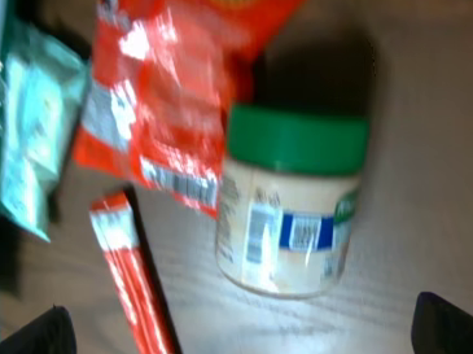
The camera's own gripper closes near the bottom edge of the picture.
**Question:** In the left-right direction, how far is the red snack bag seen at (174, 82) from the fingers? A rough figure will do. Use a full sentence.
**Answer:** The side-to-side move that centers the gripper on the red snack bag seen at (174, 82) is 0.03 m left.

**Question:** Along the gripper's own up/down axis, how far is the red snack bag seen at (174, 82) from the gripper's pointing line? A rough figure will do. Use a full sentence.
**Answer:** The up/down move of the end effector in its own frame that lines it up with the red snack bag seen at (174, 82) is 0.03 m up.

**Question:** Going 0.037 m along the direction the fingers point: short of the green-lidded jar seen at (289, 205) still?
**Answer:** yes

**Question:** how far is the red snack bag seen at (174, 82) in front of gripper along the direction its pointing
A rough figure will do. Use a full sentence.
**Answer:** Depth-wise, along the approach, the red snack bag seen at (174, 82) lies in front of the fingers by 0.14 m.

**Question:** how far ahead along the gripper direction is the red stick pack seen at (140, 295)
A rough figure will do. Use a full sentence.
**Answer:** In the gripper's forward direction, the gap from the tips to the red stick pack seen at (140, 295) measures 0.15 m.

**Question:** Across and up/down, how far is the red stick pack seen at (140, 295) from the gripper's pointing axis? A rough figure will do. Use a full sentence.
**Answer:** Aligning the claw with the red stick pack seen at (140, 295) in the gripper's own frame takes 0.06 m left and 0.11 m down.

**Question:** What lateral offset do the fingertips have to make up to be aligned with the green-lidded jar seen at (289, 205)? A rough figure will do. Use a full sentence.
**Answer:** Seen from the wrist camera, the green-lidded jar seen at (289, 205) is offset from the fingertips by 0.02 m right.

